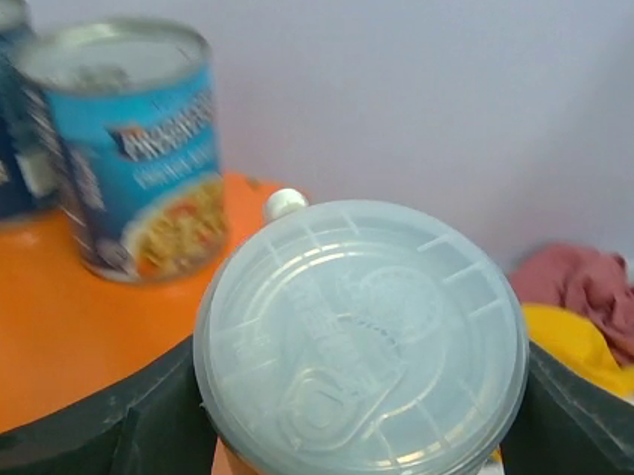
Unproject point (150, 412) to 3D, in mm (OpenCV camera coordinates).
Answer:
(-27, 28, 95)

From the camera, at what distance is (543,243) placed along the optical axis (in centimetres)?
69.1

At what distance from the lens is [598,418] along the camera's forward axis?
81mm

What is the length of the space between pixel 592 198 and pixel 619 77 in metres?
0.151

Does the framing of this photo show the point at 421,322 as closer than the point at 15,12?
Yes

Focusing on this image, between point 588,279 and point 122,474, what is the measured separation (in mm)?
639

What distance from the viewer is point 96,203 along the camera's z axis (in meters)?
0.286

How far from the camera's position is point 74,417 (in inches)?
3.53

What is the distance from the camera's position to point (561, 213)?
664 mm

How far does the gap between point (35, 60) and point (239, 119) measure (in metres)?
0.252

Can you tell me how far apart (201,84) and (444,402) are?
0.718 ft

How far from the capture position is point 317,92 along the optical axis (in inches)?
20.45

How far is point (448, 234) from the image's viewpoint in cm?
12.8

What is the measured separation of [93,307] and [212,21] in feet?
0.856

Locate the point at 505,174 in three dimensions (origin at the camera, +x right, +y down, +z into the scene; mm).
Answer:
(203, -67, 614)

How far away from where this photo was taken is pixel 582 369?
543 millimetres

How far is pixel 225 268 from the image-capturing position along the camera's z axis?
12.2 centimetres

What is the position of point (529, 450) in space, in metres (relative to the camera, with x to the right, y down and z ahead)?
(0.039, 0.039, 0.103)

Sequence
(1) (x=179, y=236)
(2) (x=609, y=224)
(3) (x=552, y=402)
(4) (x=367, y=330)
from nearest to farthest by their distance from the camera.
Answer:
(3) (x=552, y=402) → (4) (x=367, y=330) → (1) (x=179, y=236) → (2) (x=609, y=224)

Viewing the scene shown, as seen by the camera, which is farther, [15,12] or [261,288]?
[15,12]

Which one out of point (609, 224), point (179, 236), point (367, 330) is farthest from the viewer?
point (609, 224)

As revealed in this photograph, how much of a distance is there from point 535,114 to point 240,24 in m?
0.300

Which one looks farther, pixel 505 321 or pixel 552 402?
pixel 505 321
